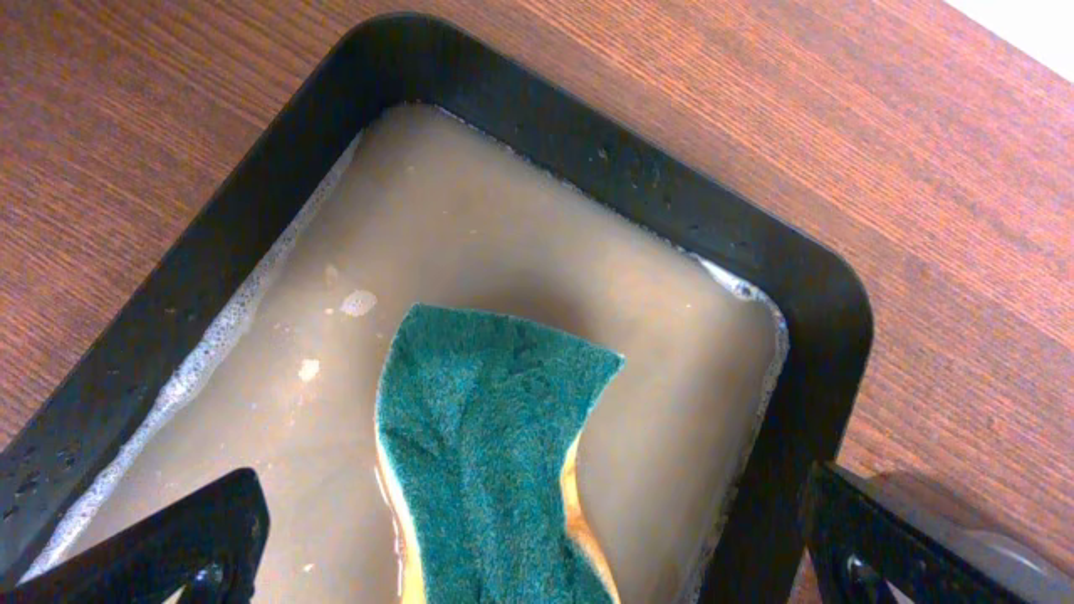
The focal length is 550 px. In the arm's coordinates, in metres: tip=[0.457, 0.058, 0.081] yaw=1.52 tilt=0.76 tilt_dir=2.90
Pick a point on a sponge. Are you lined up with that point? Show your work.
Sponge: pixel (494, 380)
Going straight down, the gripper lands at: (495, 483)
Error right in the picture ≈ -0.001 m
Error up in the picture ≈ 0.028 m
Picture right, in the arm's axes = (cos(yaw), sin(yaw)) = (cos(1.52), sin(1.52)) = (0.051, 0.999)
Picture up, in the arm's axes = (-sin(yaw), cos(yaw)) = (-0.999, 0.051)
Move = error right × picture right + error up × picture up = -0.001 × (0.051, 0.999) + 0.028 × (-0.999, 0.051) = (-0.028, 0.000) m
Goal = tip + move = (0.457, 0.058) + (-0.028, 0.000) = (0.429, 0.058) m
Distance to move = √((-0.028)² + 0.000²) = 0.028 m
Lined up (within 0.02 m)? 0.028 ≥ 0.02, so no
